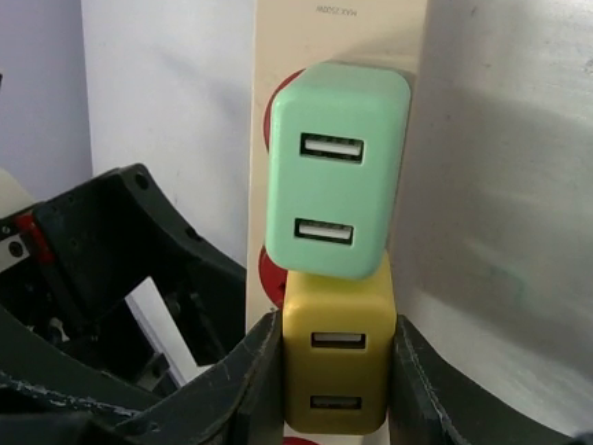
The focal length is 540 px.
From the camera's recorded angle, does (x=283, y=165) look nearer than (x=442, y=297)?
Yes

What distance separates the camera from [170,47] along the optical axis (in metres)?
0.369

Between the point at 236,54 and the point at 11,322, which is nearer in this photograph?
the point at 11,322

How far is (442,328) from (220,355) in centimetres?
11.4

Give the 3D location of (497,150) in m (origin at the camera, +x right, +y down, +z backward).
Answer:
(0.059, -0.021, -0.156)

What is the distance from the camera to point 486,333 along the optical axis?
0.166 metres

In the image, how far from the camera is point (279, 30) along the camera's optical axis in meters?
0.143

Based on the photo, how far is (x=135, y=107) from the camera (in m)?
0.455

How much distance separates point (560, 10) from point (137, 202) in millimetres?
177

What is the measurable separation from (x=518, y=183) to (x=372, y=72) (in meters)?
0.056

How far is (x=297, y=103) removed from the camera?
4.47 inches

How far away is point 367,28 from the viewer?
0.138 m

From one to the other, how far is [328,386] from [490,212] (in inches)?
2.88

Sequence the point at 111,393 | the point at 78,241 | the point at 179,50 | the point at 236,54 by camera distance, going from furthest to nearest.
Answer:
the point at 179,50 > the point at 236,54 > the point at 78,241 > the point at 111,393

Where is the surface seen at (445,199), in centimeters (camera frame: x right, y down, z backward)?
(4.9, -0.7, -17.6)

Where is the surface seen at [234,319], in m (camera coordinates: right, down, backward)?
(-0.028, 0.043, -0.242)

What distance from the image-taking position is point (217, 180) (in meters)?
0.333

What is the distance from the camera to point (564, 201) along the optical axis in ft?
0.456

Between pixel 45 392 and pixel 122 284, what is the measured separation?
0.283 feet

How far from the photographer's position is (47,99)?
60.6cm

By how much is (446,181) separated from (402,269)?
0.040 metres

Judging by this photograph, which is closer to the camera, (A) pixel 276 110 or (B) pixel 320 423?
(A) pixel 276 110

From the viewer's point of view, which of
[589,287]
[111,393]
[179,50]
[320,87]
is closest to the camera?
[320,87]
